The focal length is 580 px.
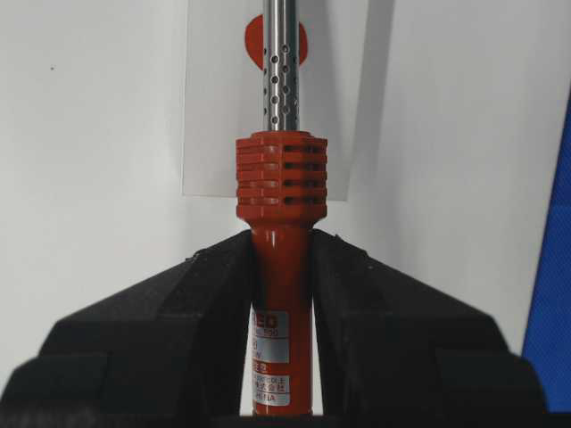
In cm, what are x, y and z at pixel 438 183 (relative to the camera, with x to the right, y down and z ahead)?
(5.9, -1.5, 21.9)

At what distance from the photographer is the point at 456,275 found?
0.23 metres

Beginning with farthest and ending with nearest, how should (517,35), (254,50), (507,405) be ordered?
(517,35)
(254,50)
(507,405)

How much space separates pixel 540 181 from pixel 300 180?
12.4 centimetres

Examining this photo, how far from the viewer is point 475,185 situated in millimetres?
222

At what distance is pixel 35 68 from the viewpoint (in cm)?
18.7

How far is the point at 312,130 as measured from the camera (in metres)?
0.19

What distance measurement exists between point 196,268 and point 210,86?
0.09 metres

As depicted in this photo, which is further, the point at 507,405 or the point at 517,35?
the point at 517,35

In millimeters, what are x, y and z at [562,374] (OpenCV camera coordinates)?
(126, 69, 261)

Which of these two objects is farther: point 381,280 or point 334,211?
point 334,211

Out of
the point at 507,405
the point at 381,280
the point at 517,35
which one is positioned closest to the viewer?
the point at 507,405

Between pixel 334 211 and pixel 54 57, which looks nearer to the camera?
pixel 54 57

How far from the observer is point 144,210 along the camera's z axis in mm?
204

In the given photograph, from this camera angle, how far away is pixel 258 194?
0.15 meters

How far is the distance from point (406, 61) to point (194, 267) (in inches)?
5.08

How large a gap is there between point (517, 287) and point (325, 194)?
4.85 inches

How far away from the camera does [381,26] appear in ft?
0.66

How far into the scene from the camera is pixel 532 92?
21.6 cm

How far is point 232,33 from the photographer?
18.0cm

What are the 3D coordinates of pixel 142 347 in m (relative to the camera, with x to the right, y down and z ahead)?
(-0.018, 0.016, 0.076)

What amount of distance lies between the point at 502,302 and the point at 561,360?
0.05 metres

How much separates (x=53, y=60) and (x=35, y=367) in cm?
14.2
